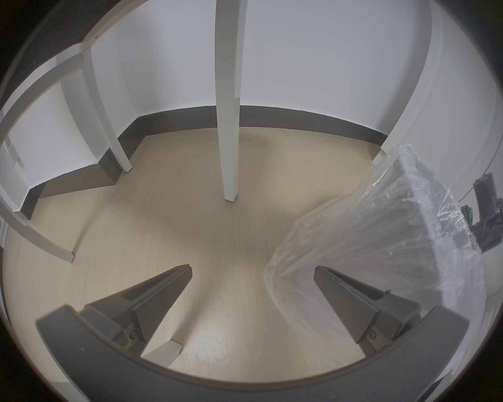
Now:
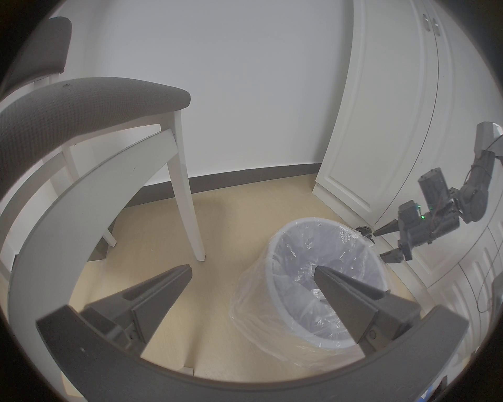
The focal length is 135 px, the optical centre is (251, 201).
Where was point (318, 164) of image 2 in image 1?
[384, 135]
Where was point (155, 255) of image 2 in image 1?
[173, 184]
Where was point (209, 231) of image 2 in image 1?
[248, 168]
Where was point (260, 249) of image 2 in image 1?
[310, 205]
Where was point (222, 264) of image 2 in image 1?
[257, 212]
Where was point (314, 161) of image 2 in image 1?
[379, 130]
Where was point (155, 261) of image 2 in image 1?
[170, 192]
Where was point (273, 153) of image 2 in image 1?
[338, 100]
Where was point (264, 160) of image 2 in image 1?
[325, 106]
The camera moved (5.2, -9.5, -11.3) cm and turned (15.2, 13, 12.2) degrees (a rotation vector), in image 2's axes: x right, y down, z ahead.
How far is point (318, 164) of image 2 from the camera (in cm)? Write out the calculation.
In image 1: (384, 135)
Lens distortion: too large to triangulate
Estimated depth ≈ 99.7 cm
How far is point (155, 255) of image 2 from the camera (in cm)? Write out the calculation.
In image 1: (173, 184)
Lens distortion: too large to triangulate
Estimated depth ≈ 38.5 cm
